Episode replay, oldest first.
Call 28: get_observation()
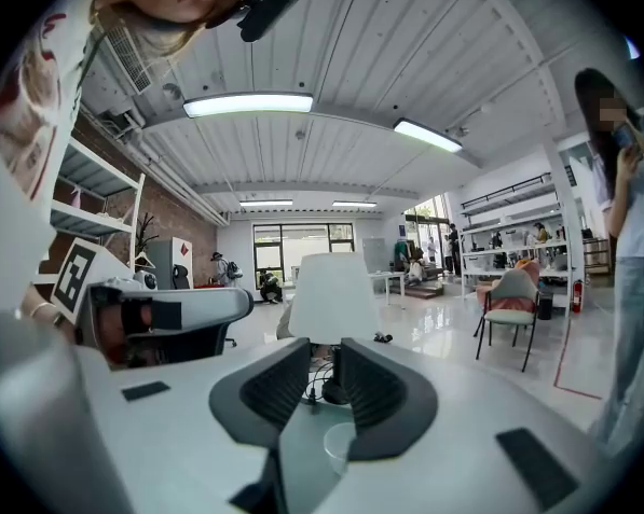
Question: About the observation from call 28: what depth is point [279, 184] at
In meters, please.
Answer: 3.34

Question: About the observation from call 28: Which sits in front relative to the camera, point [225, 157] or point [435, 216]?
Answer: point [225, 157]

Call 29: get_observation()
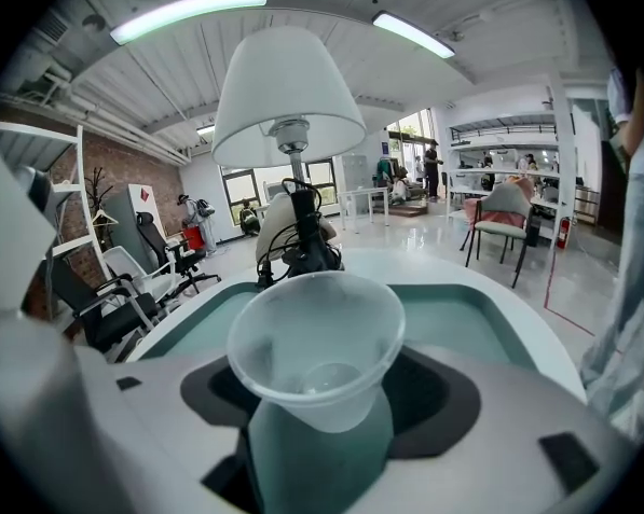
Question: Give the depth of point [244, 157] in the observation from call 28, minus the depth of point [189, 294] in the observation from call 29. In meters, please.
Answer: 0.66

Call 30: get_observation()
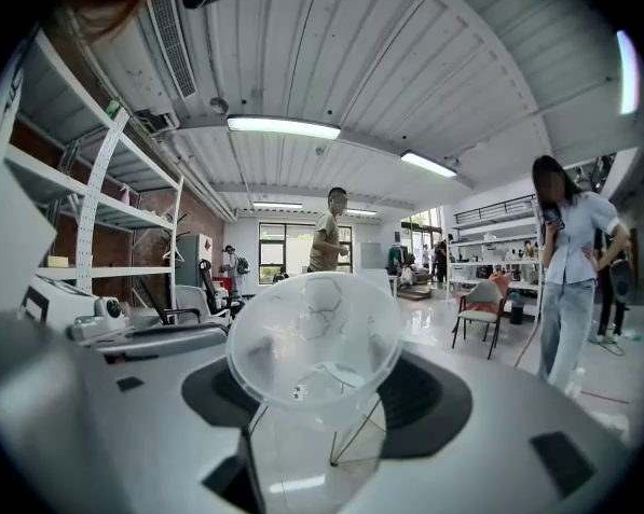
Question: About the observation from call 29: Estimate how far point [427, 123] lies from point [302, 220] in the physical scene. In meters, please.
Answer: 8.47

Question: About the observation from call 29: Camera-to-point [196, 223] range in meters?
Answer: 2.98

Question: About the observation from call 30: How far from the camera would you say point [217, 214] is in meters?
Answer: 4.24

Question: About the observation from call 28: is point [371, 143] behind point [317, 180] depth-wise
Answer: no

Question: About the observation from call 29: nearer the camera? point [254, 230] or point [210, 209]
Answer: point [210, 209]

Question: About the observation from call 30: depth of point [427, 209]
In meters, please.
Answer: 4.54

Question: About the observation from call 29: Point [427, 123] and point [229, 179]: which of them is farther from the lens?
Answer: point [427, 123]

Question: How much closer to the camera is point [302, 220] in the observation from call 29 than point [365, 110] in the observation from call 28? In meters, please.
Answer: 1.40

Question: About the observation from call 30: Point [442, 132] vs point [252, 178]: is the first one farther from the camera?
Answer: no

